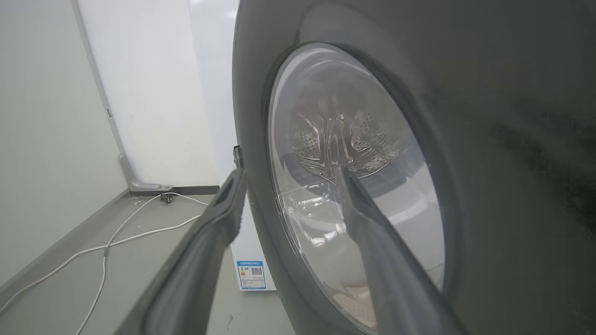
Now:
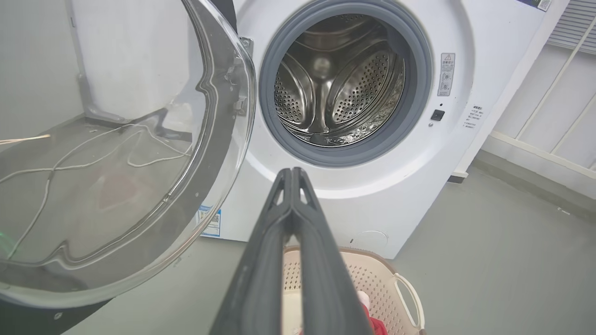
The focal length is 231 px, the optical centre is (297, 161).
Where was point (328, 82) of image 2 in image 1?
[341, 114]
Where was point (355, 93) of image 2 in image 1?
[368, 119]
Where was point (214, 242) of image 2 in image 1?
[261, 296]
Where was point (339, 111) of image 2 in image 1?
[358, 140]
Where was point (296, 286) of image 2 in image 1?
hidden
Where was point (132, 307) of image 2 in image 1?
out of view
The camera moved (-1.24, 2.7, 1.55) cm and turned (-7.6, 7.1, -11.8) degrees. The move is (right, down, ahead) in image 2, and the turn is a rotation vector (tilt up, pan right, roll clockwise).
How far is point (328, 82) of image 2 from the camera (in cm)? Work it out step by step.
Match in image 1: (341, 114)
Lens distortion: small
Corrected for the turn = (341, 114) rotated by (7.6, -7.1, 11.8) degrees = (325, 90)
Disparity in y = 90 − 82 = 8 px, too small to triangulate
Depth by eye ≈ 82.7 cm
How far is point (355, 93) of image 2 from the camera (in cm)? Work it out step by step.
Match in image 1: (368, 119)
Lens distortion: small
Corrected for the turn = (368, 119) rotated by (7.6, -7.1, 11.8) degrees = (350, 101)
Disparity in y = 101 − 93 = 8 px, too small to triangulate
Depth by eye ≈ 80.0 cm
